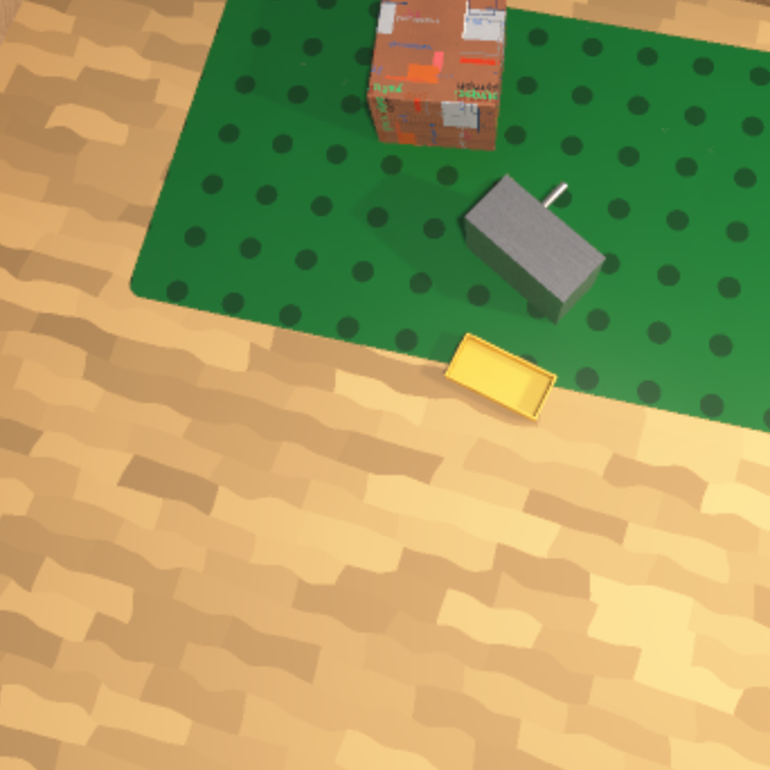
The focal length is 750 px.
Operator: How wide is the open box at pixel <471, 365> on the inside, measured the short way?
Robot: approx. 3.9 centimeters
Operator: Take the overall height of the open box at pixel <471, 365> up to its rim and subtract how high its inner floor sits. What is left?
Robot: approx. 1.5 centimeters
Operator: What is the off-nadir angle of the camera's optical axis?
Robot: approx. 12 degrees
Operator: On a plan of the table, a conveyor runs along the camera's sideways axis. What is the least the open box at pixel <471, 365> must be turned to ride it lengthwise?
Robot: approx. 28 degrees
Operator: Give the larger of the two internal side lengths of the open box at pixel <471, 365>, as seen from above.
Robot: approx. 8.3 centimeters
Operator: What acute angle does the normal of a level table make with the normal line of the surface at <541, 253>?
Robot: approx. 0 degrees
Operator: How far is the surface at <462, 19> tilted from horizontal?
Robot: approx. 0 degrees
